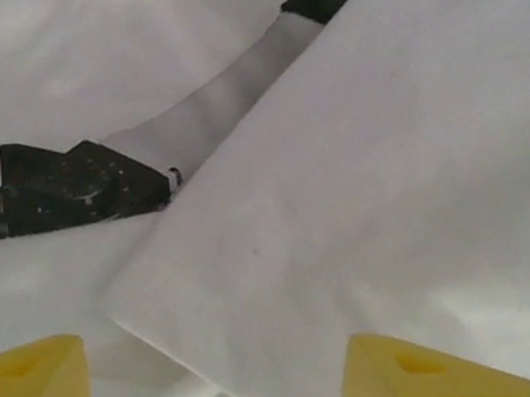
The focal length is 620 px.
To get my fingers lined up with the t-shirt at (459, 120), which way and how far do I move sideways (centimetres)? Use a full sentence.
The lateral move that lines the hand up with the t-shirt at (459, 120) is 6.8 centimeters right.
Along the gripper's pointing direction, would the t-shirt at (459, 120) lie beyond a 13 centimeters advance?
no
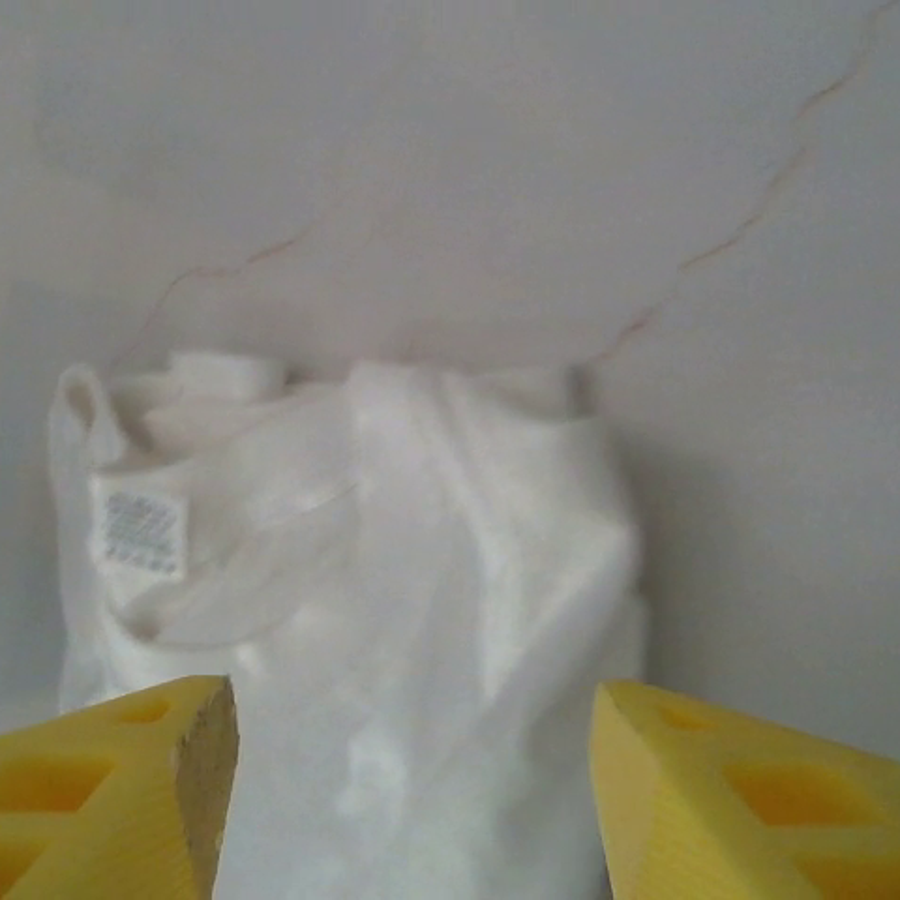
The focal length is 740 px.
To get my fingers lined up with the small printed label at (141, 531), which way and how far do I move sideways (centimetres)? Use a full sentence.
The lateral move that lines the hand up with the small printed label at (141, 531) is 7.8 centimeters left.
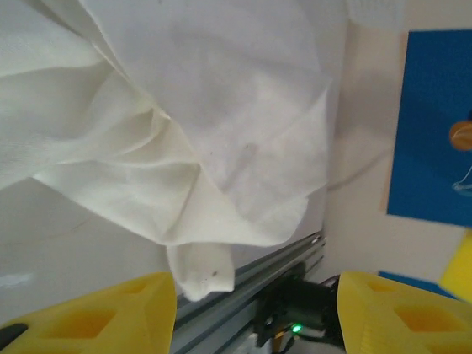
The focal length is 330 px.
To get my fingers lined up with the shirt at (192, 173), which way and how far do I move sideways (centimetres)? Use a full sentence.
The lateral move that lines the hand up with the shirt at (192, 173) is 3.4 centimeters left.
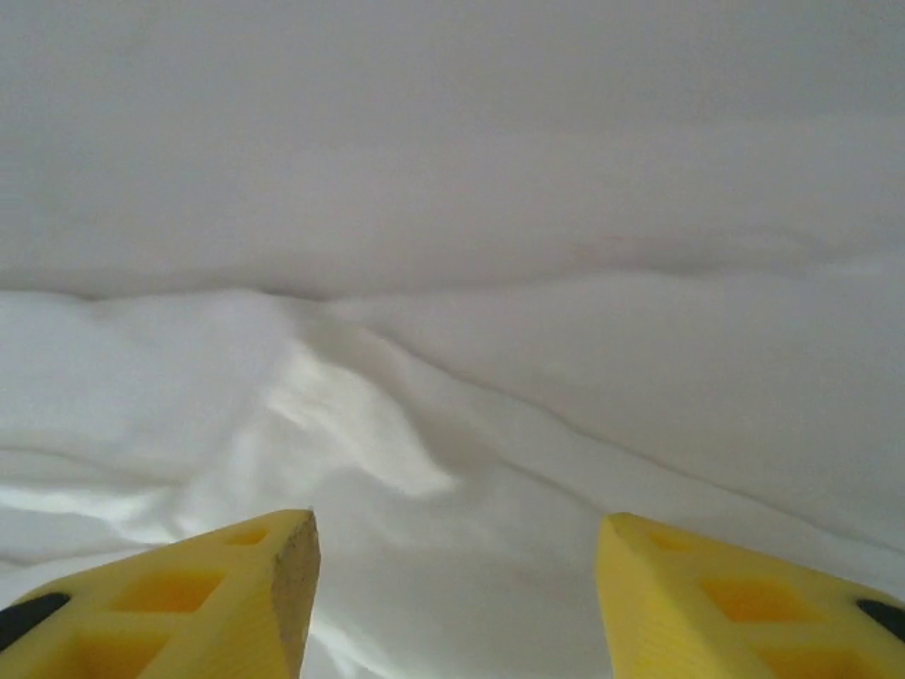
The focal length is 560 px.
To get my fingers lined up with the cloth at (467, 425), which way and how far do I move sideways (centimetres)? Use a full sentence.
The lateral move that lines the hand up with the cloth at (467, 425) is 0.3 centimeters right.
